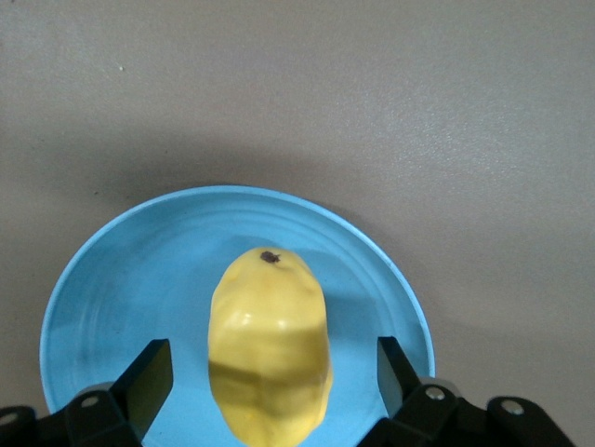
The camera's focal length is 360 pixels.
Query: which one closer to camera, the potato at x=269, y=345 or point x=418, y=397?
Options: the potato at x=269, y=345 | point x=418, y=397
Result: point x=418, y=397
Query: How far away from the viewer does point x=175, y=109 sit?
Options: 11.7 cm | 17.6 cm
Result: 17.6 cm
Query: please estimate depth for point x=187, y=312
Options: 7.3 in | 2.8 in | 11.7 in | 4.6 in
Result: 7.3 in
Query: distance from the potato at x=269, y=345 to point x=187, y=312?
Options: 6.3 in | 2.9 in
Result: 2.9 in
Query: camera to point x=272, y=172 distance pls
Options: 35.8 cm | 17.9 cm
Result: 17.9 cm
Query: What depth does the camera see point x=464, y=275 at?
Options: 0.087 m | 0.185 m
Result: 0.185 m
